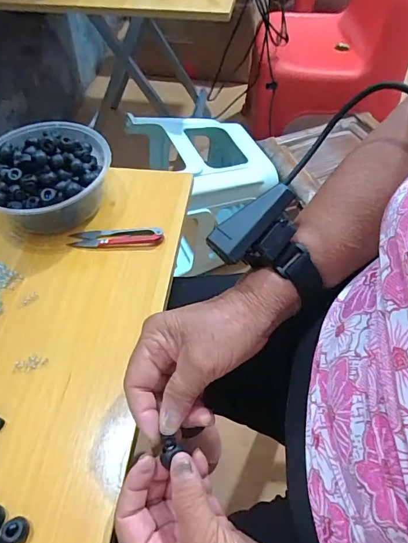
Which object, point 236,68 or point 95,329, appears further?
point 236,68

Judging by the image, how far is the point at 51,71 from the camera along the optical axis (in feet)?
4.05

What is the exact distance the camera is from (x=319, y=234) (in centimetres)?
30.6

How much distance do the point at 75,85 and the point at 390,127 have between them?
4.218 feet

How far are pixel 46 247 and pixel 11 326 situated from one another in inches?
3.80

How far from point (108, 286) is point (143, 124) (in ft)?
1.98

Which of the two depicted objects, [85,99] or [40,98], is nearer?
[40,98]

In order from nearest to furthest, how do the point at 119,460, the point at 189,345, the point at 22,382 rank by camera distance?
the point at 189,345
the point at 119,460
the point at 22,382

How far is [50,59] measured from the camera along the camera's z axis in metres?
1.23

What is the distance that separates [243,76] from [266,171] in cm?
78.1

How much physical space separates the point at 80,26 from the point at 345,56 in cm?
82.5

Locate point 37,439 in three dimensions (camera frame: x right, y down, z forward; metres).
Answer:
(-0.134, 0.135, 0.324)

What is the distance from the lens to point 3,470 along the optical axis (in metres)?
0.31

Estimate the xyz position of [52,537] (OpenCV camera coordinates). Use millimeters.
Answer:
(-107, 188, 282)

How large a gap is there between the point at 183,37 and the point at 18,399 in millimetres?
1302

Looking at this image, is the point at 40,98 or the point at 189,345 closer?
the point at 189,345

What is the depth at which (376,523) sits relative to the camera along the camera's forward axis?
199 millimetres

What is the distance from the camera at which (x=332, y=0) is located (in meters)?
1.89

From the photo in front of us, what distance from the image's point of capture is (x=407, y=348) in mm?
196

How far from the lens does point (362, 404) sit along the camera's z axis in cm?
21.9

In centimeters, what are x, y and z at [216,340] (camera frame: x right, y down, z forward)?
(0.9, 4.8, 28.3)

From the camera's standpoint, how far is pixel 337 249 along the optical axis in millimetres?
307

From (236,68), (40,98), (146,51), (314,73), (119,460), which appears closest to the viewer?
(119,460)
